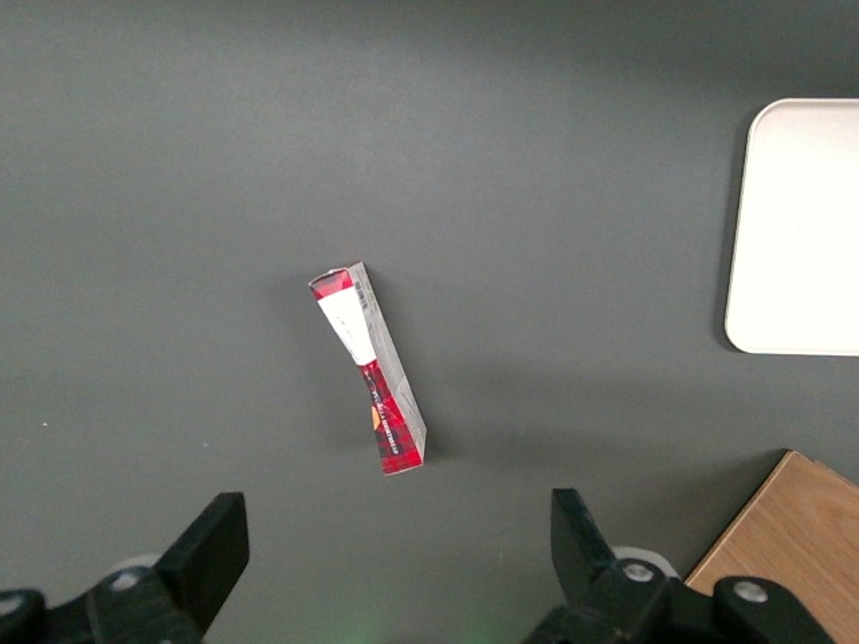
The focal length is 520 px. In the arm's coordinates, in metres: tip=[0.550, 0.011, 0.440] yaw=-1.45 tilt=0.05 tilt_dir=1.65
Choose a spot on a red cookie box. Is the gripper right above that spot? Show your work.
Red cookie box: pixel (371, 369)
Where the gripper would land: (441, 312)
Gap right in the picture: about -0.064 m
Gap up in the picture: about -0.043 m
Picture right, in the arm's axes = (cos(yaw), sin(yaw)) = (cos(-1.45), sin(-1.45)) = (0.121, -0.993)
Picture up, in the arm's axes = (-sin(yaw), cos(yaw)) = (0.993, 0.121)
Move = gap right * picture right + gap up * picture up = -0.064 * (0.121, -0.993) + (-0.043) * (0.993, 0.121) = (-0.050, 0.058) m
Goal = tip + move = (0.550, 0.011) + (-0.050, 0.058) = (0.500, 0.069) m
Distance to move = sqrt((-0.050)^2 + 0.058^2) = 0.077 m
Lined up (within 0.02 m)? 0.077 >= 0.02, so no
